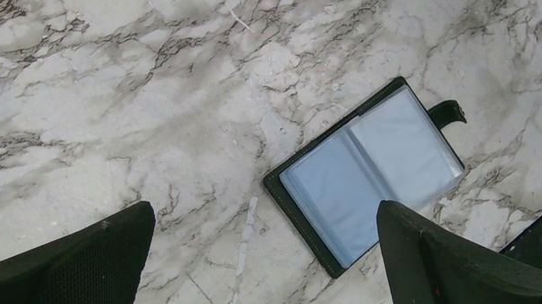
### Looking down the gripper's axis, how far ahead of the tips is the black card holder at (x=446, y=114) (cm)?
17.2 cm

### Which way is the black card holder, left or right of the gripper jaws?
right

